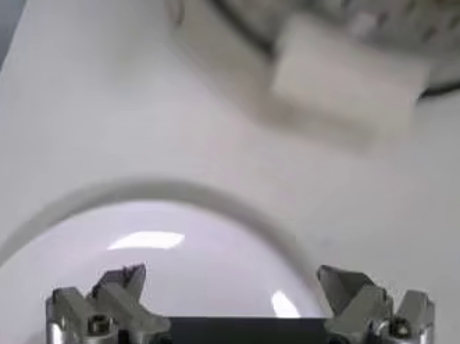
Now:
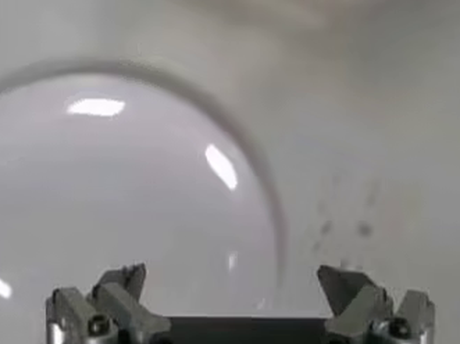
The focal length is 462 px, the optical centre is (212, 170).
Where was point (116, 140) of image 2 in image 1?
[164, 264]
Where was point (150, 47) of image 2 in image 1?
[194, 165]
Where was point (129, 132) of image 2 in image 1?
[178, 254]
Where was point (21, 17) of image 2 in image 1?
[68, 146]
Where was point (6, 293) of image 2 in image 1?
out of view
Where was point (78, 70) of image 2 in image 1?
[124, 193]
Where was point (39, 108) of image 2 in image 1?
[88, 238]
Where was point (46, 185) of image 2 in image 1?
hidden
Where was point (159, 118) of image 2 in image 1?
[206, 239]
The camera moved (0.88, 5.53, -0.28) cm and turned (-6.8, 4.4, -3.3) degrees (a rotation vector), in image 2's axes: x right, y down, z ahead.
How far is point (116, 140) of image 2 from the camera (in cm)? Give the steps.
In image 1: (164, 264)
Lens distortion: small
With the camera's turn undone = (164, 264) rotated by (6.8, -4.4, 3.3) degrees = (125, 205)
Parallax in y = 205 − 140 = 65 px
Pixels from centre = 205 − 170 = 35 px
Depth = (focal length × move down − pixels from centre × move ahead) / parallax = (462 × 5.53 − 35 × (-0.28)) / 65 = (2554.86 − (-9.8)) / 65 = 2564.66 / 65 = 39.5 cm
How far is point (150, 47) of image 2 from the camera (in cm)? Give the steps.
In image 1: (194, 165)
Lens distortion: small
With the camera's turn undone = (194, 165) rotated by (6.8, -4.4, 3.3) degrees = (160, 108)
Parallax in y = 108 − 47 = 61 px
Pixels from centre = 108 − 170 = -62 px
Depth = (focal length × move down − pixels from centre × move ahead) / parallax = (462 × 5.53 − (-62) × (-0.28)) / 61 = (2554.86 − 17.36) / 61 = 2537.5 / 61 = 41.6 cm
